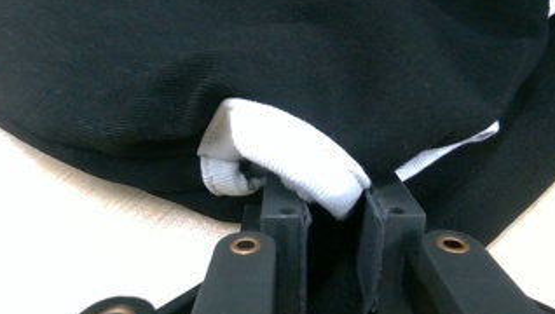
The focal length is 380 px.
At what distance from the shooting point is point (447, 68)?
0.428 ft

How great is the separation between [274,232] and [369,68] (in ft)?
0.199

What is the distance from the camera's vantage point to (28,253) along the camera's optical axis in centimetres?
11.6

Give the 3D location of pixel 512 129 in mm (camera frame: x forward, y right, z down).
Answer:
(145, 93, -11)

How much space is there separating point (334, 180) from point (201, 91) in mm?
39

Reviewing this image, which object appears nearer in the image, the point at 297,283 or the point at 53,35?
the point at 297,283

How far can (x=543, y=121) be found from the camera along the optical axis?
15.2cm

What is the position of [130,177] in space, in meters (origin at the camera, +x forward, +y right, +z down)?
(0.103, -0.039, 0.005)

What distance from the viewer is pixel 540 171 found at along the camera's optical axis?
13.2 centimetres

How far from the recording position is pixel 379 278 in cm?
7.8

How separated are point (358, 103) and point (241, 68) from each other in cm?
3.5

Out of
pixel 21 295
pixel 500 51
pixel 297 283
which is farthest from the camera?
pixel 500 51

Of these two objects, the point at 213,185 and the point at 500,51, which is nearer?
the point at 213,185

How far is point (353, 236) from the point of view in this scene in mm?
93

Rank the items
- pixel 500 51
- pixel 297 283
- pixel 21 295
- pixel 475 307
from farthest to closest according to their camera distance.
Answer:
pixel 500 51 > pixel 21 295 > pixel 297 283 > pixel 475 307

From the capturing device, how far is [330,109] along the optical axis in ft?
0.333

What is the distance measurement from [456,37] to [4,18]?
0.552ft

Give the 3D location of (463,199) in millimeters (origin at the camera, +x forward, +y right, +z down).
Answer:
(119, 60, 14)

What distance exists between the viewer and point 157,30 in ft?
0.399

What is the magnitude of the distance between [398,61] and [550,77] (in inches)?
3.98

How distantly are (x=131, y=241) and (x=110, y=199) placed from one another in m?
0.016

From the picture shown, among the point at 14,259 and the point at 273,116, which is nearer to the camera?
the point at 273,116

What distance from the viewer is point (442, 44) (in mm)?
145
